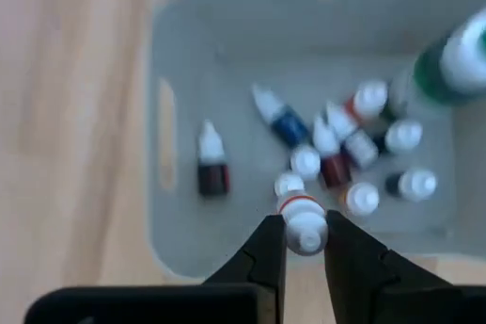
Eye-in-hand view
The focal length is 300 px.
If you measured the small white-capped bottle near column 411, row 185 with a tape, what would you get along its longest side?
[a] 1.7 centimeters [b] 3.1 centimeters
[b] 3.1 centimeters
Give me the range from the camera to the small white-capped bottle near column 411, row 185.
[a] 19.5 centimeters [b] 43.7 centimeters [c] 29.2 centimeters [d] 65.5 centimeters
[a] 19.5 centimeters
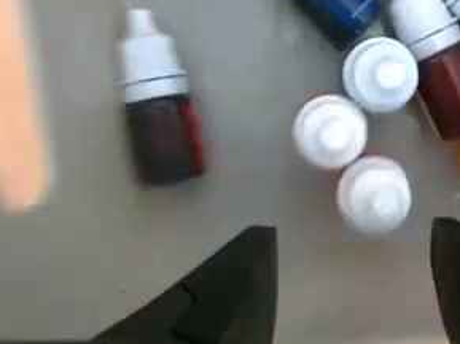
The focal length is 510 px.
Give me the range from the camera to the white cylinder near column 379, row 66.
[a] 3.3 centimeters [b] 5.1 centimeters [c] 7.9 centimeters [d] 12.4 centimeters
[d] 12.4 centimeters
